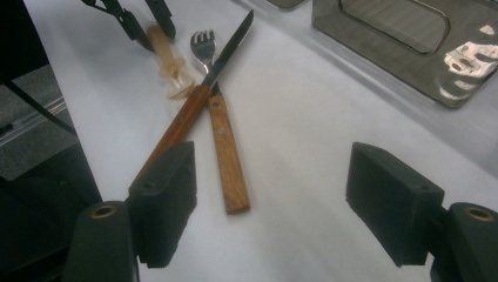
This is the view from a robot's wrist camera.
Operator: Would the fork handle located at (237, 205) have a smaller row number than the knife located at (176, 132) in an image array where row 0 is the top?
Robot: no
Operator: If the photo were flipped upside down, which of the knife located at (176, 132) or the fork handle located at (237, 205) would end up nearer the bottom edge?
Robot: the knife
